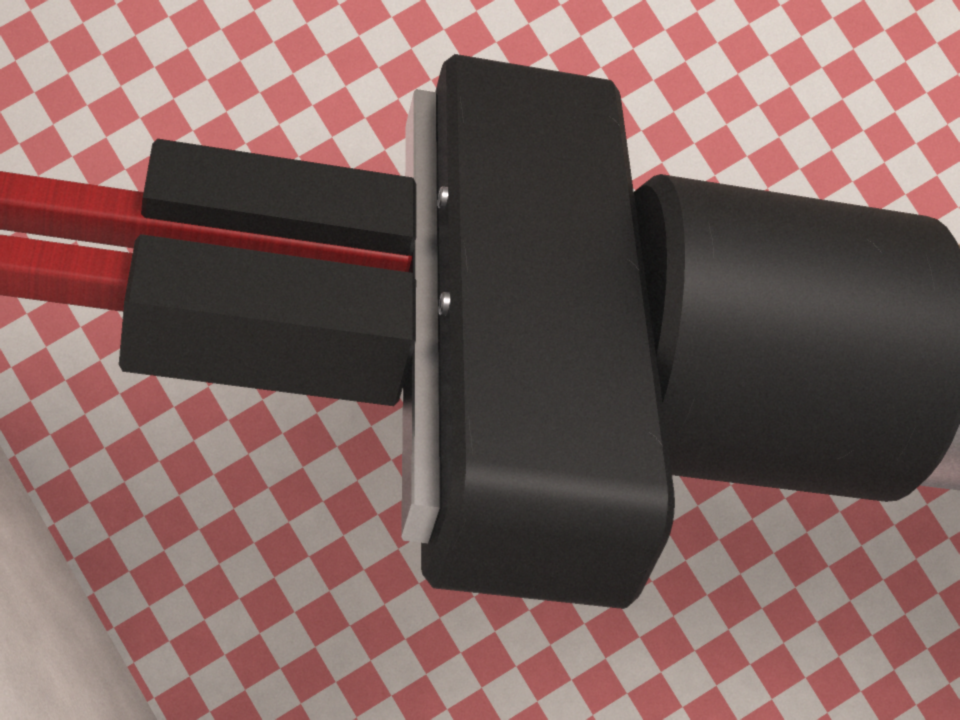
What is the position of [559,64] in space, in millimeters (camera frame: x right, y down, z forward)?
(25, -92, 508)

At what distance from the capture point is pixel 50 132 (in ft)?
1.644

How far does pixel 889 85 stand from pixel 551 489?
255mm

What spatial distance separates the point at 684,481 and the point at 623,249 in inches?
5.70

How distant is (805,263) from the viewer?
1.146 ft

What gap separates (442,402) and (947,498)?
21.9 centimetres

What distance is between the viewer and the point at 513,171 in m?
0.372

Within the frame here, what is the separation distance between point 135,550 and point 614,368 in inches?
8.02

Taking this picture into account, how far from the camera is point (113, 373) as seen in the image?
49.0 cm

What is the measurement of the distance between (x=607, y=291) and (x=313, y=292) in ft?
0.208

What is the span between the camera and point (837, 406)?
1.148 ft

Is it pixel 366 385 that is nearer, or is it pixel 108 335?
pixel 366 385

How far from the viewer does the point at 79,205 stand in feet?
1.158

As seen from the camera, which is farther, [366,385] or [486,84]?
[486,84]

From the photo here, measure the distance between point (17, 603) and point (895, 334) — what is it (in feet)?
0.712

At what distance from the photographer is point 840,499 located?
0.490 metres

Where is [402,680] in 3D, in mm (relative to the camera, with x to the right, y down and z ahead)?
(-23, 94, 479)

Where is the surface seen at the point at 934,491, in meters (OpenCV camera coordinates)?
(0.137, 0.040, 0.491)

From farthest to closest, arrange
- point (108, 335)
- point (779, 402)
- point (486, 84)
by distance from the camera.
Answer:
point (108, 335), point (486, 84), point (779, 402)

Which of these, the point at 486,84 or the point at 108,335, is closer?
the point at 486,84

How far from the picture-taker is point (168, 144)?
36.4cm

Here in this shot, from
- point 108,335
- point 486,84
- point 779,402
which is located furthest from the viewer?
point 108,335

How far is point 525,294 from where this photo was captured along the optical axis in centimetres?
34.5
